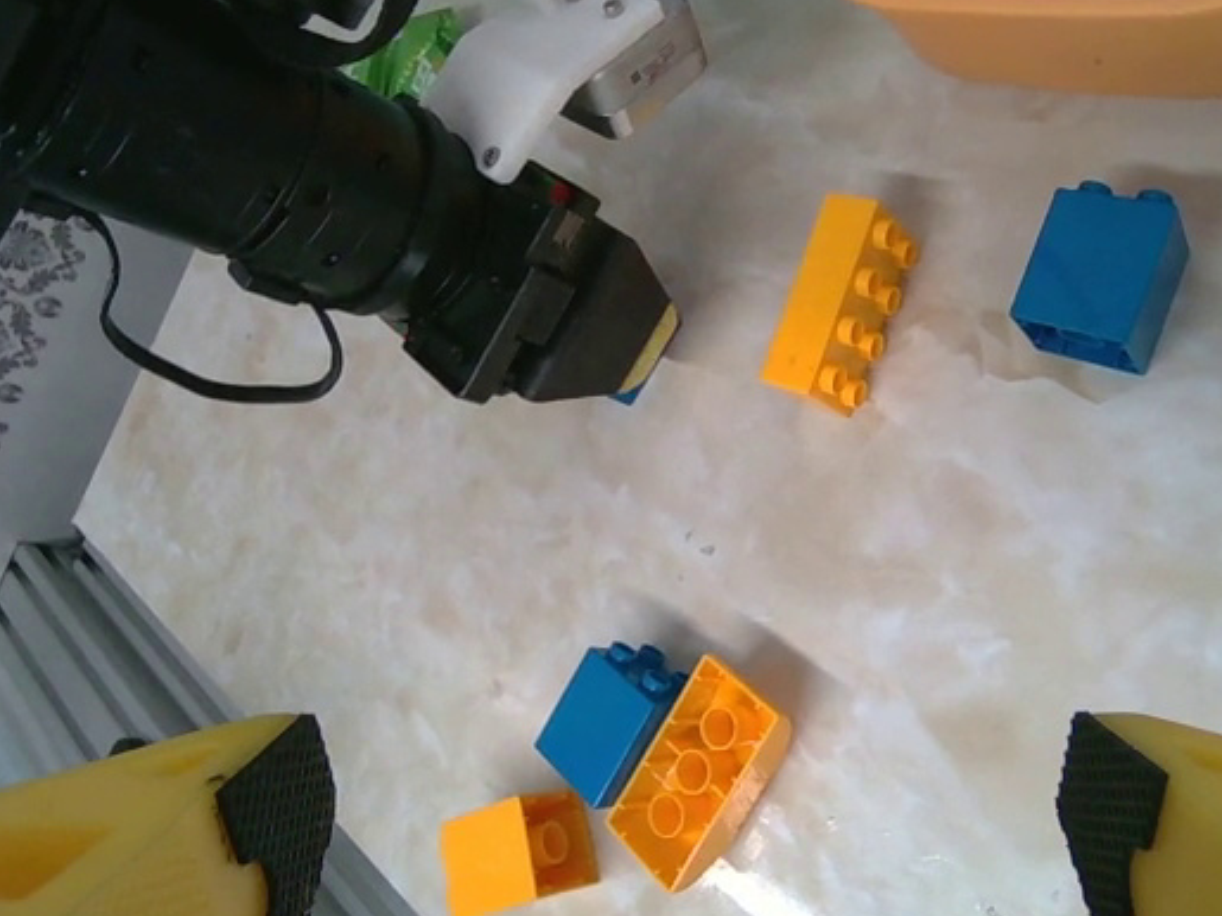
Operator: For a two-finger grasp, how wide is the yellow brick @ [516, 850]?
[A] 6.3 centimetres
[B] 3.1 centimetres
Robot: [B] 3.1 centimetres
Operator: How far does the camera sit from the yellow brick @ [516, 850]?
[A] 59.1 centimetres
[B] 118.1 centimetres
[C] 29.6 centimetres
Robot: [C] 29.6 centimetres
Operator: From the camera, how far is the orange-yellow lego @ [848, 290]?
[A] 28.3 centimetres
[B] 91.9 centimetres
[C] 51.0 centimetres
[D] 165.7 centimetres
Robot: [A] 28.3 centimetres
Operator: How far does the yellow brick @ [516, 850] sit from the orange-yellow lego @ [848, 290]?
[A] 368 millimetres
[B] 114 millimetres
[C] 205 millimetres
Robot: [C] 205 millimetres
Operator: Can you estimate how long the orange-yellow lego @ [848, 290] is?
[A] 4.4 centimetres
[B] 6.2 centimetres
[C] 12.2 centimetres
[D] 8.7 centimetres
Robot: [B] 6.2 centimetres
